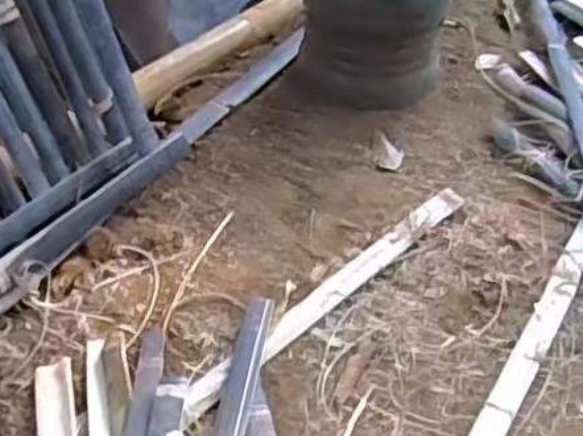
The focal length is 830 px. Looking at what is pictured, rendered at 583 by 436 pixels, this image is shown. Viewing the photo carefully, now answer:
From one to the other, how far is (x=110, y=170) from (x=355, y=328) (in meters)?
0.437

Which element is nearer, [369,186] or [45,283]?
[45,283]

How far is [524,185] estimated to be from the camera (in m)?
1.242

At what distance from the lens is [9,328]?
3.376 ft

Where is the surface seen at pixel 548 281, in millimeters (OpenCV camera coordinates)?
(333, 82, 1077)

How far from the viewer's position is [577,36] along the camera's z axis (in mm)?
1543

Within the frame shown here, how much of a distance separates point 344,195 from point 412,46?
272mm

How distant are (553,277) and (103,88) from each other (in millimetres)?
678

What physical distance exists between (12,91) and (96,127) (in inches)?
5.45

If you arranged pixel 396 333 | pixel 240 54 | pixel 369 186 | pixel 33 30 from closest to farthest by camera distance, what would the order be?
pixel 396 333 → pixel 33 30 → pixel 369 186 → pixel 240 54

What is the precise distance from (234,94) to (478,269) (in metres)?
0.523

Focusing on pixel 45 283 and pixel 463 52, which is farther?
pixel 463 52

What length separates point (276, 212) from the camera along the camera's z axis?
1.199 m

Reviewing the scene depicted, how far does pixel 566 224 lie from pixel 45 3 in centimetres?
78.0

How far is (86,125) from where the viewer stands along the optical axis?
120.0 cm

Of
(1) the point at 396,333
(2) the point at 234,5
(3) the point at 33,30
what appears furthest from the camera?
(2) the point at 234,5

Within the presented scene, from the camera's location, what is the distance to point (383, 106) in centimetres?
137.2

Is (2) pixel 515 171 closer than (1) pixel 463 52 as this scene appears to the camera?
Yes

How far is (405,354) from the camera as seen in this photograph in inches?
38.68

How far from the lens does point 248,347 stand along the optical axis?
968 millimetres

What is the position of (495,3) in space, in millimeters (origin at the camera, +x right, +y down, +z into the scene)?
(413, -436, 1679)

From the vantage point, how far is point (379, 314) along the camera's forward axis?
103.6 cm

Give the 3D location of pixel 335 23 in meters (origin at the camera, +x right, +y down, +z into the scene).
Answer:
(0.070, -0.310, 1.312)
